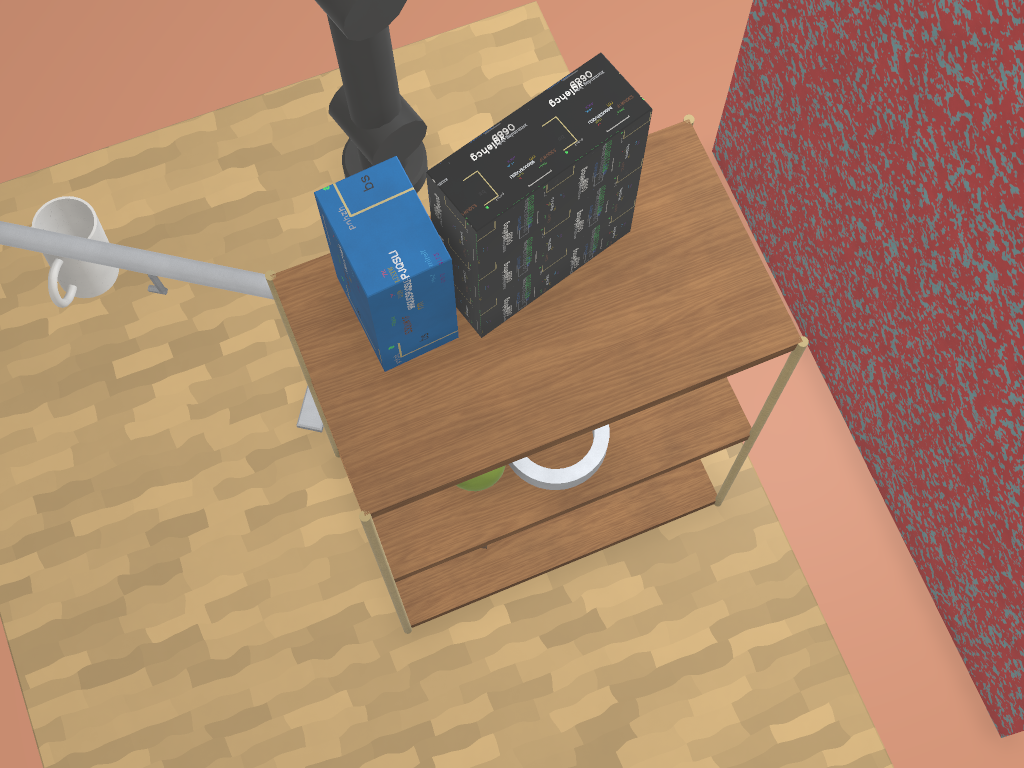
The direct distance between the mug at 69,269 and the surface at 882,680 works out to 1.40m.
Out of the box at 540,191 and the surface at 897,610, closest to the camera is the box at 540,191.
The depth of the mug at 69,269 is 1.63m.
